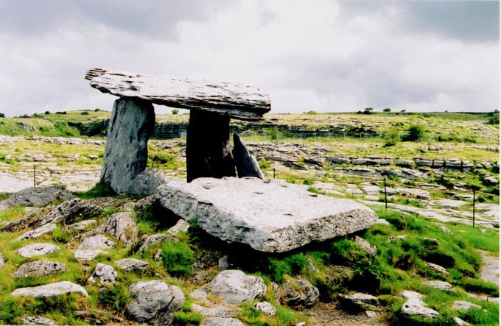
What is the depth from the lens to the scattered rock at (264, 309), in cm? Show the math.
Edge pixels: (254, 303), (275, 313)
Physical size across the line of sight: about 34.4 cm
Size in pixels = sqrt((275 - 254)^2 + (313 - 303)^2) = 23 px
Focal length: about 440 px
Depth = focal length * physical size / size in pixels = 440 * 34.4 / 23 = 658.1 cm
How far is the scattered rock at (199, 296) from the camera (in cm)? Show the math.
Edge pixels: (189, 294), (207, 294)
Physical size across the line of sight: about 28.8 cm
Size in pixels = 207 - 189 = 18 px
Depth = focal length * physical size / size in pixels = 440 * 28.8 / 18 = 704.0 cm
